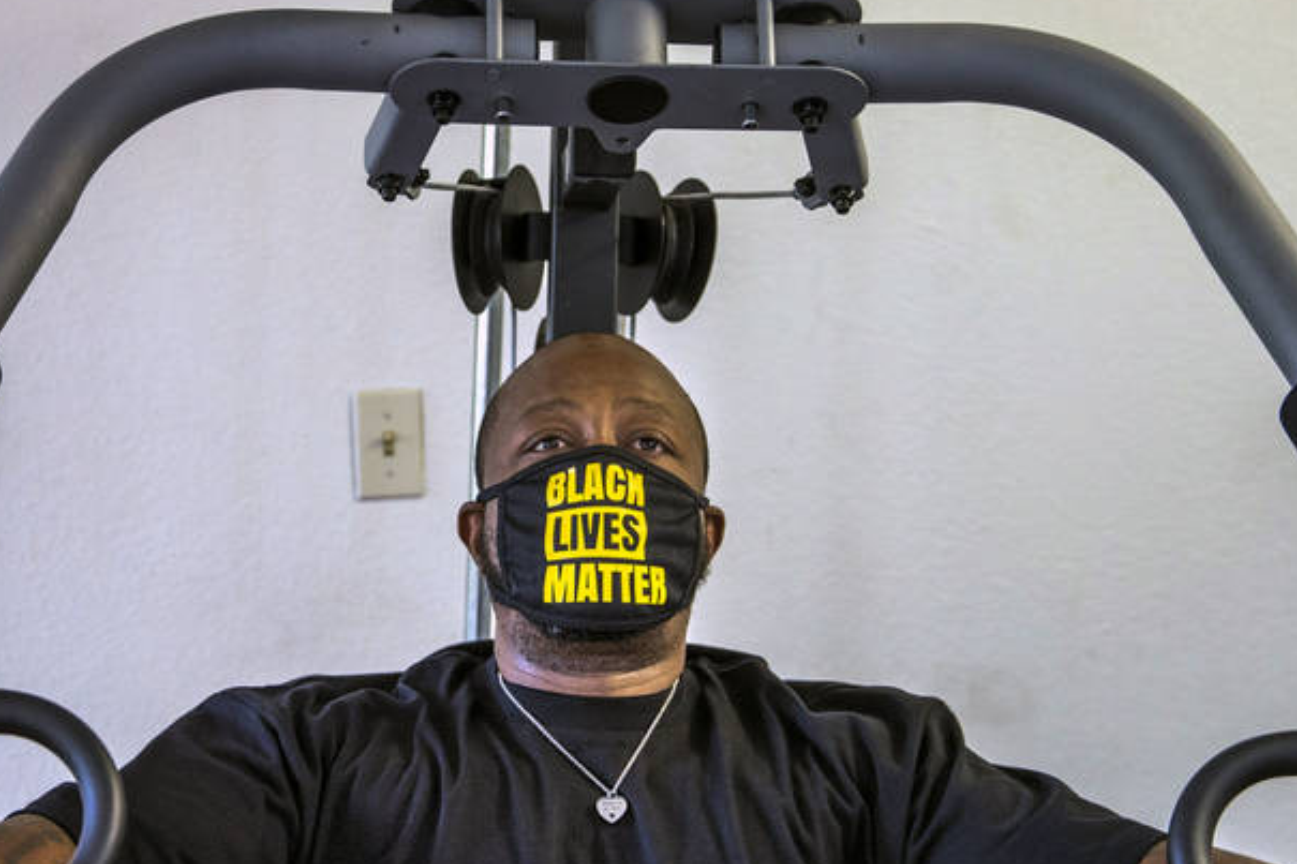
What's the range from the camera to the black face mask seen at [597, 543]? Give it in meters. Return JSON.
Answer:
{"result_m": 1.60}
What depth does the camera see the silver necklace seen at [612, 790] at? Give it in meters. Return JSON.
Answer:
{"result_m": 1.72}
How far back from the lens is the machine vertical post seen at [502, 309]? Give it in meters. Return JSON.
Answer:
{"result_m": 2.09}
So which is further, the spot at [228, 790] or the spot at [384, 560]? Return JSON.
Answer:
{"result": "spot at [384, 560]"}
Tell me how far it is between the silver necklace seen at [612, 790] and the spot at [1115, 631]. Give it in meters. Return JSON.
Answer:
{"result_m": 0.85}
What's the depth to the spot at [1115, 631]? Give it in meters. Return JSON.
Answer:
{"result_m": 2.34}
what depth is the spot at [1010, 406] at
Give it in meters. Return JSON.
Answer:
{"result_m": 2.34}
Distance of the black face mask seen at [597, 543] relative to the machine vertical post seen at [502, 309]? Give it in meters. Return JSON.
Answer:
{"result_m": 0.52}
